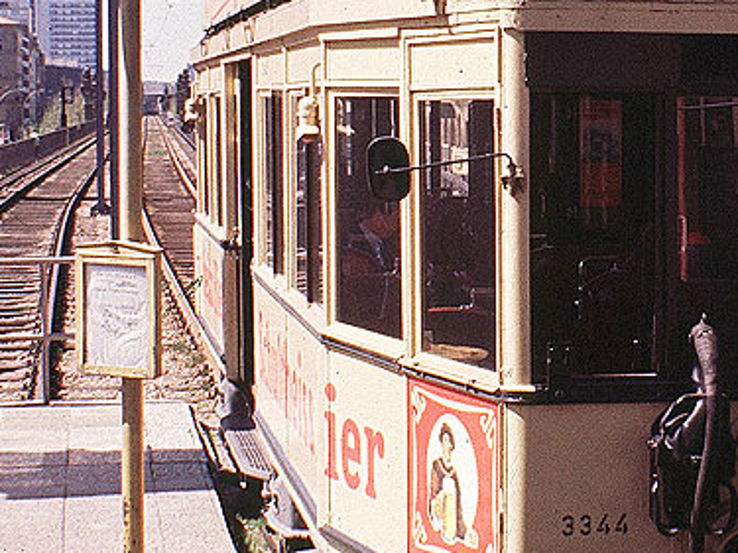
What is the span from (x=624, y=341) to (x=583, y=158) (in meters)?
0.76

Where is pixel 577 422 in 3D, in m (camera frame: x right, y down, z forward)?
(0.78, 0.55, 5.80)

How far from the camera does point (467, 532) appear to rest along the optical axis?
615cm

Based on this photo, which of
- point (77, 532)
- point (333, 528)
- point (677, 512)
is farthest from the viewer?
point (77, 532)

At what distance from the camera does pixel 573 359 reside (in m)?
5.93

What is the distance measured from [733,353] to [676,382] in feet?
0.83

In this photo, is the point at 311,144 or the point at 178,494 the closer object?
the point at 311,144

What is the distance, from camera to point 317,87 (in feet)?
25.6

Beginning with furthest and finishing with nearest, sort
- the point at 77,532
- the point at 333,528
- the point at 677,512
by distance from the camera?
the point at 77,532
the point at 333,528
the point at 677,512

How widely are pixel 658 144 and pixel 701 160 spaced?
0.18 meters

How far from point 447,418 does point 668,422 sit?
983mm

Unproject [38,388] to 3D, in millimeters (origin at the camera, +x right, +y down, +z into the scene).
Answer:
(-3572, 1208, 17578)

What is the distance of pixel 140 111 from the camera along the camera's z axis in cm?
637

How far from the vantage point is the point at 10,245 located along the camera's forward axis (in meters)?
35.7

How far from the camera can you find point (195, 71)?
17.6m

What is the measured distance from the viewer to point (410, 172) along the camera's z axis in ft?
20.8

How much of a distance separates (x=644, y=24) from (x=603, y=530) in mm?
1909

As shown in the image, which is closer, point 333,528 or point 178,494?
point 333,528

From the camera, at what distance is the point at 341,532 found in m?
7.42

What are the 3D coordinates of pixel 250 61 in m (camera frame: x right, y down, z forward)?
(-0.79, -1.44, 10.53)

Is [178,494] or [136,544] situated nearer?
[136,544]

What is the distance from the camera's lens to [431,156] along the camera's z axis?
655 cm

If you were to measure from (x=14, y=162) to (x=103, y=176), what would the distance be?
51.0 m
